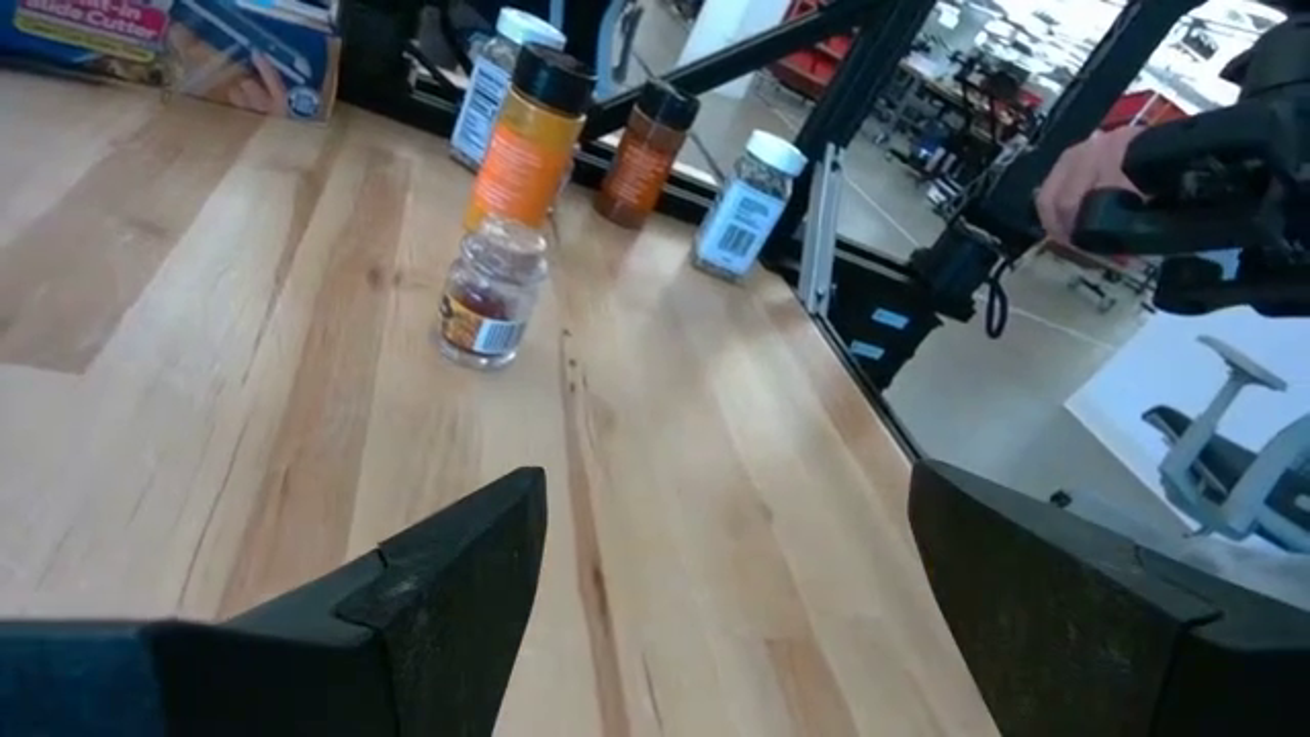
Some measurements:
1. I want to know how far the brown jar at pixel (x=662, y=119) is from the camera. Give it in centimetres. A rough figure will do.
48 centimetres
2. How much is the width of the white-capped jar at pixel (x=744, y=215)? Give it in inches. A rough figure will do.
2 inches
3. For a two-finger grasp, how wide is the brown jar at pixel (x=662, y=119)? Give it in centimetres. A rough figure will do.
4 centimetres
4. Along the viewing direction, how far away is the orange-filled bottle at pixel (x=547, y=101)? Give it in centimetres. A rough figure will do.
36 centimetres
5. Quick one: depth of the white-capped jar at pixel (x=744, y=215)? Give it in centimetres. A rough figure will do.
49 centimetres
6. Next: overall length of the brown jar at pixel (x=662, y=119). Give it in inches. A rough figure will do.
4 inches
